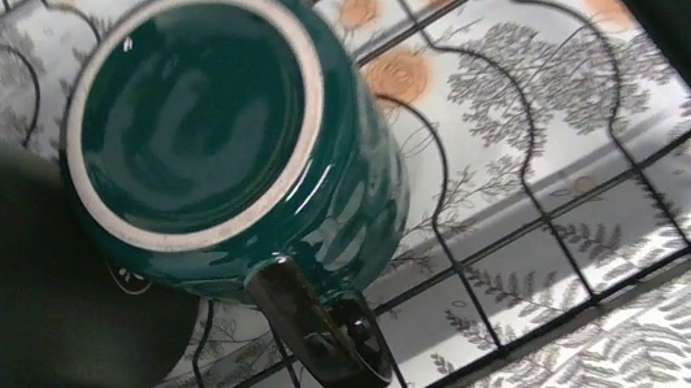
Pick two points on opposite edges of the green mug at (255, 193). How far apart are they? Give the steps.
True size ≈ 7.0 cm
Endpoints: (194, 293), (344, 49)
Apparent size = √((344 − 194)² + (293 − 49)²) = 286 px
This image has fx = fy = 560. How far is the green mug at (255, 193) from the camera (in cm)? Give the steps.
Depth = focal length × true size / apparent size = 560 × 7.0 / 286 = 13.7 cm
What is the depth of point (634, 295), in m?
0.207
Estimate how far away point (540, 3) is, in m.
0.237
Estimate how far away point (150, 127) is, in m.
0.139
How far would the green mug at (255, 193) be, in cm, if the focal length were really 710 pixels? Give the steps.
Depth = focal length × true size / apparent size = 710 × 7.0 / 286 = 17.4 cm
